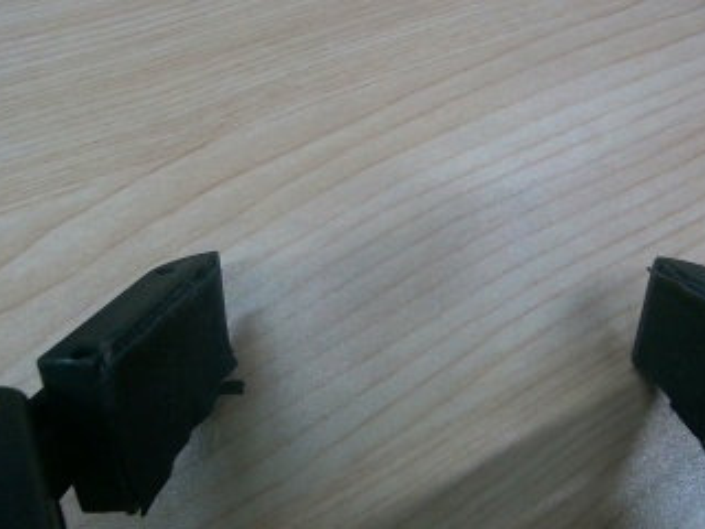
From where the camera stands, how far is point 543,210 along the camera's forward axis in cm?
12.2

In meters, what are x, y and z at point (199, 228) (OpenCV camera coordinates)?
(-0.039, -0.009, 0.125)

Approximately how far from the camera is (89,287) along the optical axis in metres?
0.12

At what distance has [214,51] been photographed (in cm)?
15.2

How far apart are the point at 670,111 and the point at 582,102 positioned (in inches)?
1.03

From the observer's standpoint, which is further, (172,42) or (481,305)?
(172,42)

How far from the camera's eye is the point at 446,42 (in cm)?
15.0

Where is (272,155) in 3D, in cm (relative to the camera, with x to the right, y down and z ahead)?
(-2.2, -3.0, 13.3)

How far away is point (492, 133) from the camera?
13.3cm

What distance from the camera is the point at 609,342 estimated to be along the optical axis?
106mm

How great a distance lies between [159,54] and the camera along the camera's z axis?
0.15 meters

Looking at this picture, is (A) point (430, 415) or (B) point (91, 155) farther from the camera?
(B) point (91, 155)

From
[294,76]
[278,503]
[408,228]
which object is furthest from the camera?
[294,76]

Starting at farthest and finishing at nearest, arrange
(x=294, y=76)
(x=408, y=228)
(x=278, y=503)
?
(x=294, y=76) > (x=408, y=228) > (x=278, y=503)

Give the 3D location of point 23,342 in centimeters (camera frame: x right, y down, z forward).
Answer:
(-7.4, 1.8, 11.4)

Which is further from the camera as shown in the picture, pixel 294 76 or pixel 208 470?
pixel 294 76

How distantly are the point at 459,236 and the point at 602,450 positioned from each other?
5.8 cm

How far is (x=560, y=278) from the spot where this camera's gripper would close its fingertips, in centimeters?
3.3

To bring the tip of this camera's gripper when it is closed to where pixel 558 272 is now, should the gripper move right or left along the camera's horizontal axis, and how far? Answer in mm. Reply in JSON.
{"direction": "right", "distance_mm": 33}

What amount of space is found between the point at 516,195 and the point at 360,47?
0.07m

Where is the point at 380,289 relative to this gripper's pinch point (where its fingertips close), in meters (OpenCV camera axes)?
(-0.011, -0.001, 0.002)

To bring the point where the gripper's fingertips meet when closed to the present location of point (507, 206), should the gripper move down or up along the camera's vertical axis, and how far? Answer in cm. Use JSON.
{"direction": "up", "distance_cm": 2.3}

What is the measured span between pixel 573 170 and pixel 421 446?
83 mm

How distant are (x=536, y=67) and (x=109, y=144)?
5.03 inches

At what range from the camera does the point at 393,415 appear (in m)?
0.10

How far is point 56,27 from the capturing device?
0.16 meters

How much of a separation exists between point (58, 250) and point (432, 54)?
11.9 centimetres
